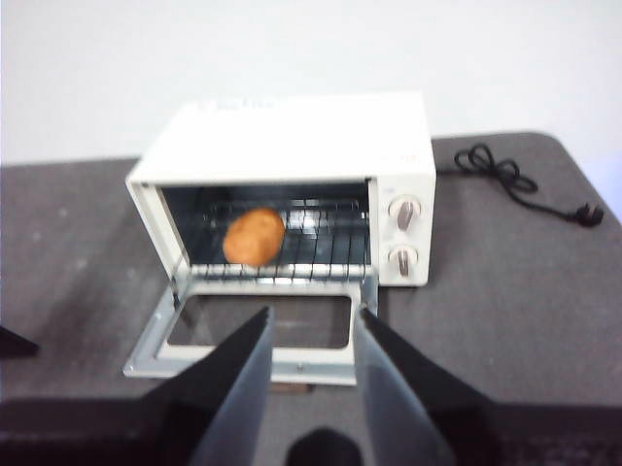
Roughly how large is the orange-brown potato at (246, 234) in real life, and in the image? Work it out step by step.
True size ≈ 7.0 cm
Opposite edges: (226, 232), (281, 240)
Size in the image = √((281 − 226)² + (240 − 232)²) = 56 px
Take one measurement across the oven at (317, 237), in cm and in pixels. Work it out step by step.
True size ≈ 35.6 cm
Opposite edges: (150, 235), (430, 239)
Size in the image = √((430 − 150)² + (239 − 235)²) = 280 px
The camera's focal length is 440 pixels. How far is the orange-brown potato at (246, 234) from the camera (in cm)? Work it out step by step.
Distance from the camera = focal length × true size / size in the image = 440 × 7.0 / 56 = 55.0 cm
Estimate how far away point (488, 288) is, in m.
0.610
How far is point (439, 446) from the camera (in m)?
0.053
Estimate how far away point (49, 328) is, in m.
0.617
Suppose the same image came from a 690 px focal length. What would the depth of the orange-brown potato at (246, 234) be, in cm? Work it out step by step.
Distance from the camera = focal length × true size / size in the image = 690 × 7.0 / 56 = 86.2 cm
